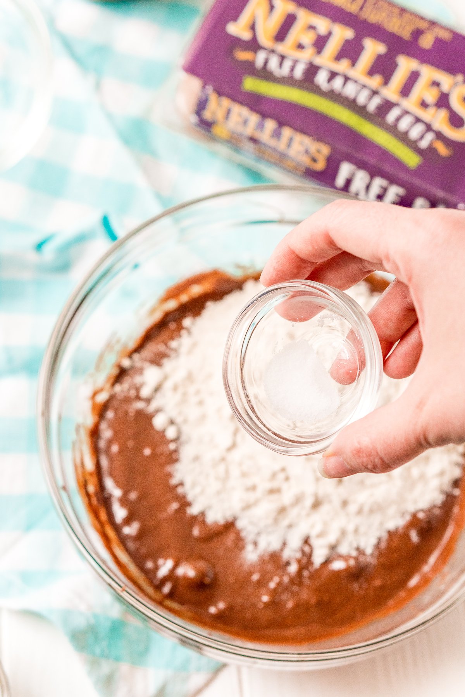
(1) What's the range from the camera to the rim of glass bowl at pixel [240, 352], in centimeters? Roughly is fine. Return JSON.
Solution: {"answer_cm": 36}
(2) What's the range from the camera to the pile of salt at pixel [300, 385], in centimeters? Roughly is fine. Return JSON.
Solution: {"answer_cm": 34}
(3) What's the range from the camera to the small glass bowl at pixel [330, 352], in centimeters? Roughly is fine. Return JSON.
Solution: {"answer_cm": 35}
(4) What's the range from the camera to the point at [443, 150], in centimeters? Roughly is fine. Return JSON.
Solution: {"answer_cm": 39}
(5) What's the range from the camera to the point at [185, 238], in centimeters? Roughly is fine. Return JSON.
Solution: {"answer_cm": 42}
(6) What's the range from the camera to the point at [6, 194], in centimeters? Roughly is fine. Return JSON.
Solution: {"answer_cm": 42}
